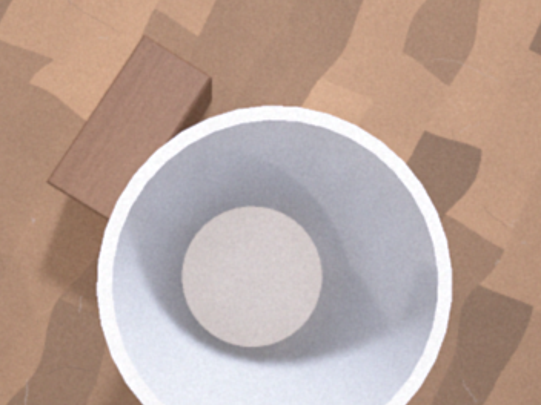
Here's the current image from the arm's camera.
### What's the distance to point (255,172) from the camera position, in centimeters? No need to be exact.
18

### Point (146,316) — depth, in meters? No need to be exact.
0.16

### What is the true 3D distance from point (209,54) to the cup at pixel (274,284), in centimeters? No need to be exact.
9

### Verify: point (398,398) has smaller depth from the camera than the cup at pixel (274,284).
yep

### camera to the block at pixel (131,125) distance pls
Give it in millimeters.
194

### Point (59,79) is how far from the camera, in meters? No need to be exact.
0.22

